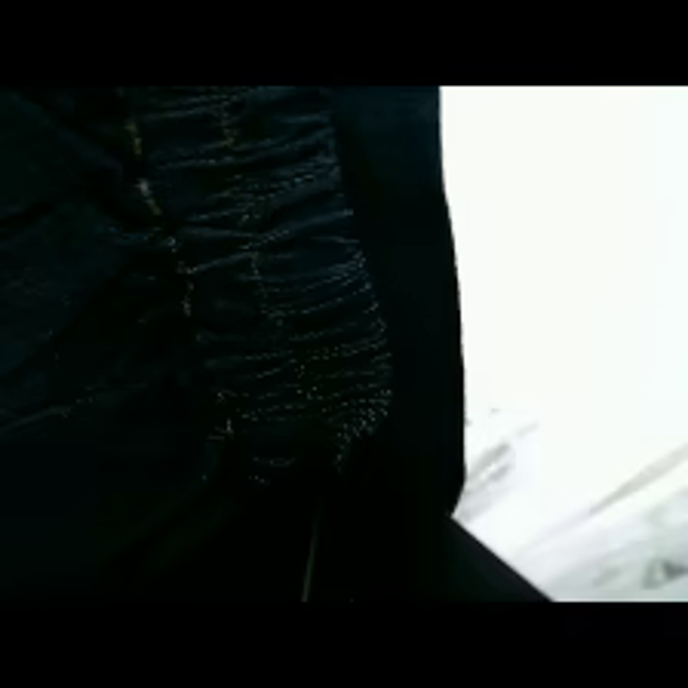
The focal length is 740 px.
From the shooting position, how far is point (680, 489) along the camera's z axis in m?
0.151
